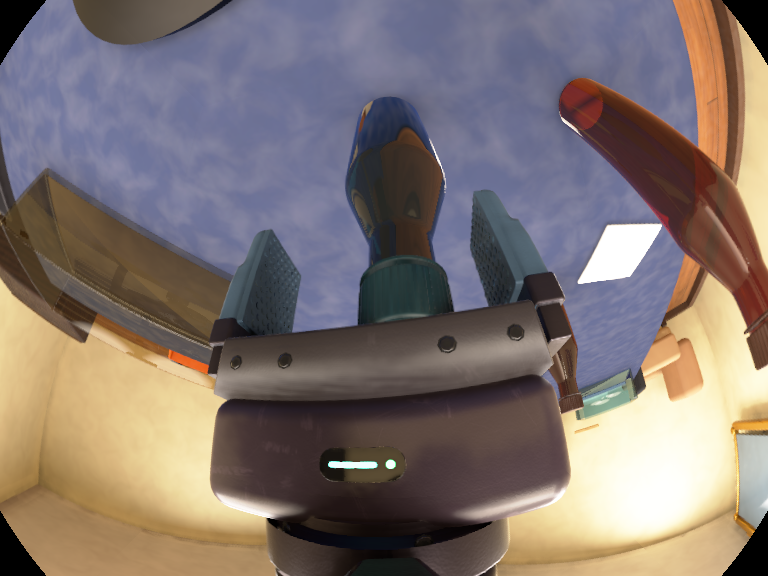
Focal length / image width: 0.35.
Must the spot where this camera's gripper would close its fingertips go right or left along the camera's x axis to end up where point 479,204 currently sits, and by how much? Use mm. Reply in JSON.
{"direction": "right", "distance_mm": 44}

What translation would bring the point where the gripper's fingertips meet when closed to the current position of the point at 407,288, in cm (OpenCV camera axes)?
(1.1, 2.5, -5.6)

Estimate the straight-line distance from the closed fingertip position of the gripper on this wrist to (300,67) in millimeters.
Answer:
158

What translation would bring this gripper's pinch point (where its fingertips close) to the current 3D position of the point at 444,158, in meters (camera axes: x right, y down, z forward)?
(0.059, -0.093, 0.091)

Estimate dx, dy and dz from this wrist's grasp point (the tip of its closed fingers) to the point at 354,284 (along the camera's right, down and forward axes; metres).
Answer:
(-0.038, 0.020, 0.248)

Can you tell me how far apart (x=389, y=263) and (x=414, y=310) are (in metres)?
0.02

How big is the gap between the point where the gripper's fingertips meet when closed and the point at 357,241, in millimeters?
184

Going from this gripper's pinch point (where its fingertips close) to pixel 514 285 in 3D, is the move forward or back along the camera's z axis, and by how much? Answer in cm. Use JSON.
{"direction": "back", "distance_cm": 5.0}

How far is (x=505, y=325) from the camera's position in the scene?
0.06 metres

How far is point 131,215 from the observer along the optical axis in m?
0.25

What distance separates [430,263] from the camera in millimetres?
82

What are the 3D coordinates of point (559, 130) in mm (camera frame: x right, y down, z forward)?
(163, -146, 180)

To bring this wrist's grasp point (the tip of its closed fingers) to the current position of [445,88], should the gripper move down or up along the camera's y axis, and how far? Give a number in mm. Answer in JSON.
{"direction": "up", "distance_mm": 132}

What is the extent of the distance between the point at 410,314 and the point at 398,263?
0.02 metres

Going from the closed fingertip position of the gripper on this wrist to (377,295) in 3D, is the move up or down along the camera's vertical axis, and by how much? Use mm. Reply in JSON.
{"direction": "down", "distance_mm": 27}

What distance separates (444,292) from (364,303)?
2.4cm

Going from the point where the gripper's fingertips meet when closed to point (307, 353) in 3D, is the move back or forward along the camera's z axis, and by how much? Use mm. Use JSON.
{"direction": "back", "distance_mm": 61}

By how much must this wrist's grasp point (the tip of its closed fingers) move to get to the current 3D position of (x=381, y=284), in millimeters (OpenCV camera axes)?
(3, 24, -52)

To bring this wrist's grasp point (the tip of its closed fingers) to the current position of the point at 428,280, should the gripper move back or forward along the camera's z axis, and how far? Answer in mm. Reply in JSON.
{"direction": "back", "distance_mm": 53}

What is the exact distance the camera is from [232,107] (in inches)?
6.62
